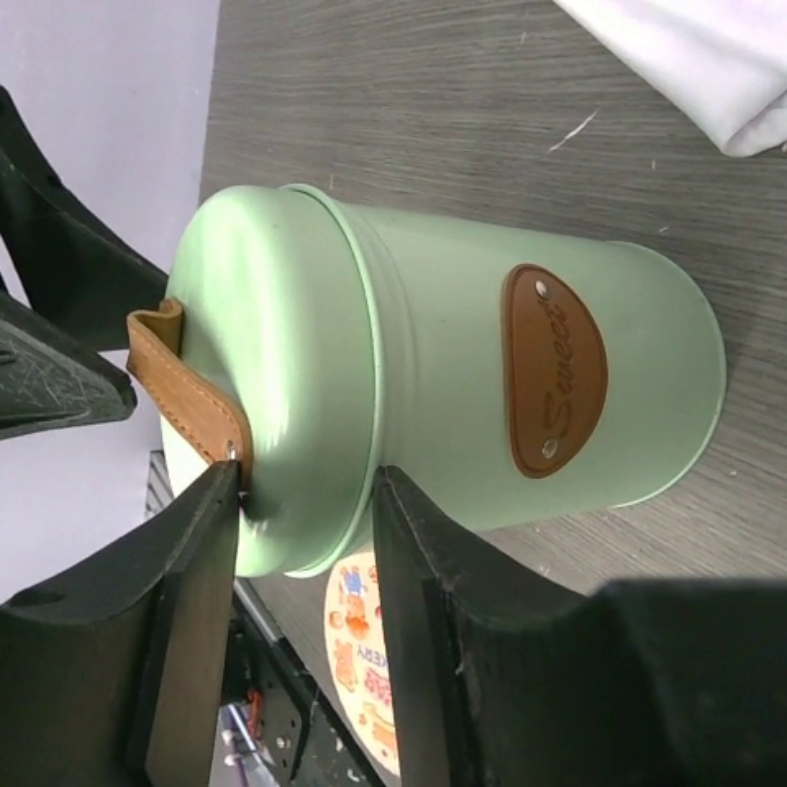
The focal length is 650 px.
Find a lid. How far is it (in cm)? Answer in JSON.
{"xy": [266, 282], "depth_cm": 14.2}
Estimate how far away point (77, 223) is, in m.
0.23
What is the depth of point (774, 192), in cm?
19.8
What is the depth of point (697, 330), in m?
0.21
